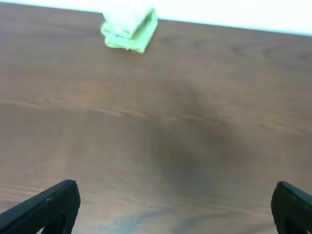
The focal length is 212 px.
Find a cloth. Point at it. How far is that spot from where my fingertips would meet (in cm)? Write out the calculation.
Where the fingertips would meet: pixel (171, 192), depth ≈ 9.5 cm
Cloth: pixel (130, 28), depth ≈ 52.4 cm
Ahead = object depth - fingertip depth = 52.4 - 9.5 = 42.9 cm
Right of the fingertips ≈ -10.7 cm
Down from the fingertips ≈ -25.6 cm
Straight-line distance = sqrt(ahead^2 + right^2 + down^2) = sqrt(42.9^2 + (-10.7)^2 + (-25.6)^2) = 51.1 cm
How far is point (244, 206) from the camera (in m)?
0.39
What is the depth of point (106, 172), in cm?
39.8
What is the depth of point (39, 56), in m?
0.53
